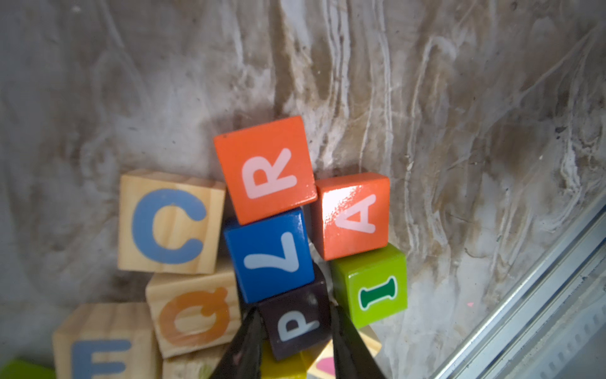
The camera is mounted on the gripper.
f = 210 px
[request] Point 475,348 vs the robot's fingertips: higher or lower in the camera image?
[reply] Lower
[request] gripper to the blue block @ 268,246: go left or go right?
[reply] Left
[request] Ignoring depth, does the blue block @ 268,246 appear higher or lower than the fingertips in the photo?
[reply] Higher
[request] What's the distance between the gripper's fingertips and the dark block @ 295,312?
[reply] 10 millimeters
